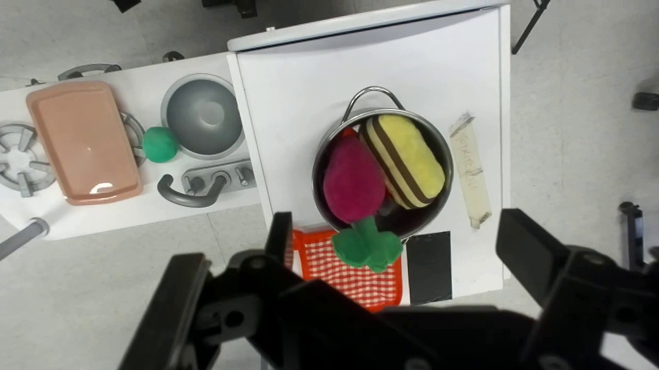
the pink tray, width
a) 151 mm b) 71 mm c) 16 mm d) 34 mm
a)

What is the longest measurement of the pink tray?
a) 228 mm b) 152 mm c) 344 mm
a)

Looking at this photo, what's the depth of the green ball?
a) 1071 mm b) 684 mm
b)

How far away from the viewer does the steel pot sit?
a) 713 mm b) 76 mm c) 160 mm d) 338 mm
d)

